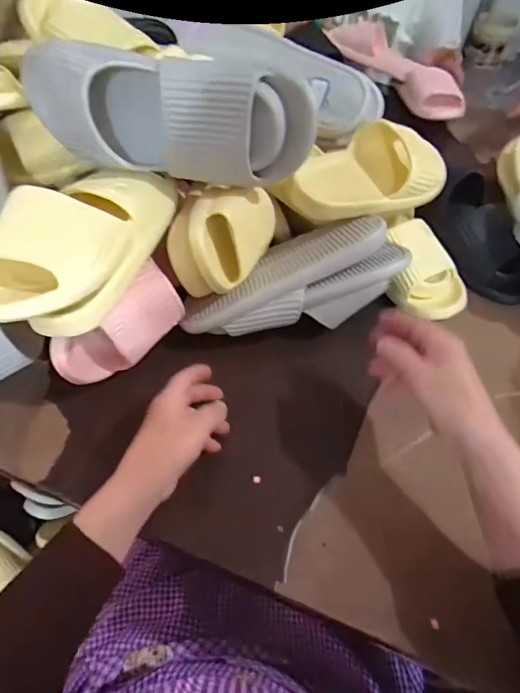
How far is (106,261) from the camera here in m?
0.372

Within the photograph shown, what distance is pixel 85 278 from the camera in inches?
13.86

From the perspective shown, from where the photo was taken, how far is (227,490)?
418 millimetres

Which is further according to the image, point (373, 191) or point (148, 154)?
point (373, 191)

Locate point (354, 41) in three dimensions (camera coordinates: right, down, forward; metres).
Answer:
(0.187, -0.602, 0.844)

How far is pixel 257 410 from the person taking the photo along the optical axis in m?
0.481

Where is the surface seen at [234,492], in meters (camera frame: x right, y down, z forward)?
(-0.025, 0.143, 0.417)

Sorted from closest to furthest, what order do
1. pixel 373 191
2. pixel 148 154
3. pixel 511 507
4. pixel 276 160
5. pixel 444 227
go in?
pixel 511 507
pixel 276 160
pixel 148 154
pixel 373 191
pixel 444 227

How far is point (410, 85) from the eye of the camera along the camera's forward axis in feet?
2.696

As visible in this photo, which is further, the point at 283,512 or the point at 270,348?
the point at 270,348

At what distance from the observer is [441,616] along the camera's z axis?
361 millimetres

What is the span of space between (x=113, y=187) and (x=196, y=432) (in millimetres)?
255

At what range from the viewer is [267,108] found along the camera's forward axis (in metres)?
0.381

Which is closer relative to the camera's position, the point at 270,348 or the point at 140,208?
the point at 140,208

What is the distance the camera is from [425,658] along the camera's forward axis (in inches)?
13.93

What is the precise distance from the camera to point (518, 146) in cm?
62.2

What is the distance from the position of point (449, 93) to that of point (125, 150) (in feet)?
2.150

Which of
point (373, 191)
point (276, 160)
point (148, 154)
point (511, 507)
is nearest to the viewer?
point (511, 507)

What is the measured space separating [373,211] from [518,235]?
0.711 feet

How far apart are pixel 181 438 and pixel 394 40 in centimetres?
105.4

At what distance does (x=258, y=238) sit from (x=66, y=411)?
282 mm

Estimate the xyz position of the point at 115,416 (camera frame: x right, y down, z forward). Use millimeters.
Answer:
(-158, 76, 467)

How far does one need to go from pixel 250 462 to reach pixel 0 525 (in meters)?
0.702
